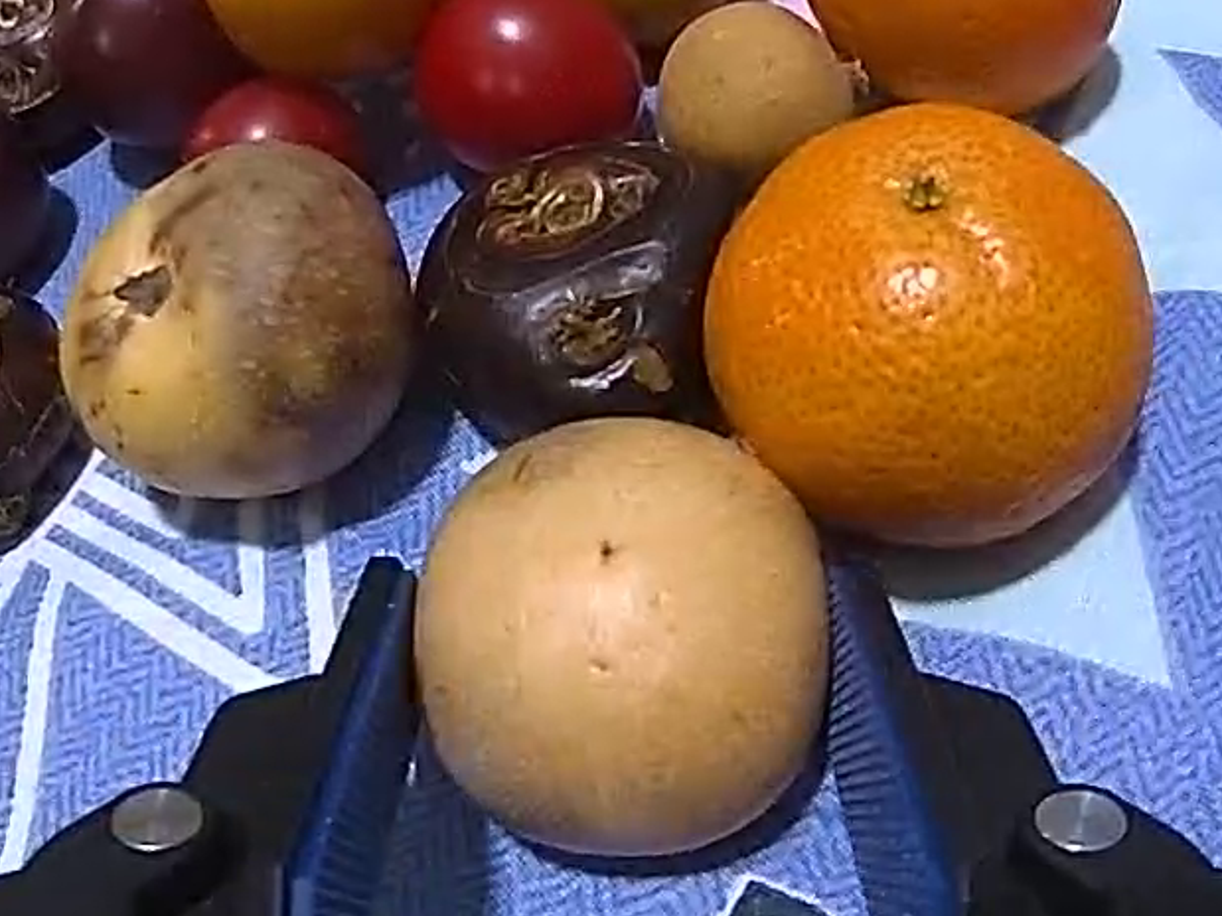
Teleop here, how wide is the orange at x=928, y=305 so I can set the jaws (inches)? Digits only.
2
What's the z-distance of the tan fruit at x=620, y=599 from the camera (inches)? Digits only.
4
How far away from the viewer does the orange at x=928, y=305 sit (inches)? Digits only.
4
